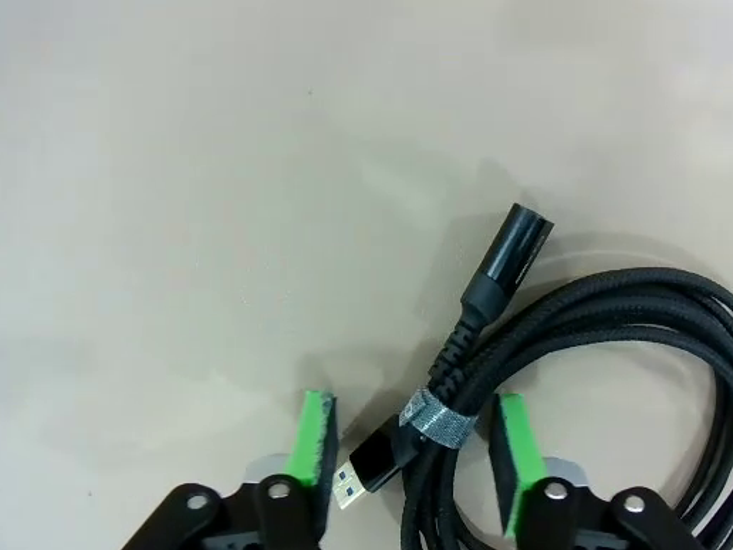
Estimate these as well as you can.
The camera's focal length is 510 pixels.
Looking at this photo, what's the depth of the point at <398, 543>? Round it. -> 16 cm
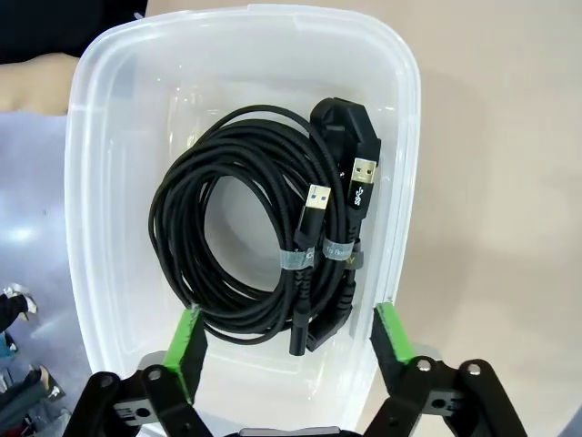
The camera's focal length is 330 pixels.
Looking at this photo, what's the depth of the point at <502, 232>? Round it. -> 25 cm
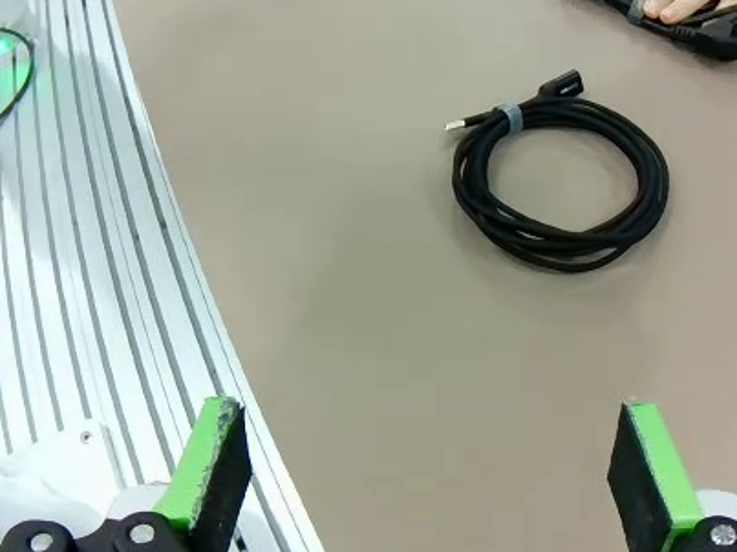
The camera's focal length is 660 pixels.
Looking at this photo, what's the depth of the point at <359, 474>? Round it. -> 34 cm
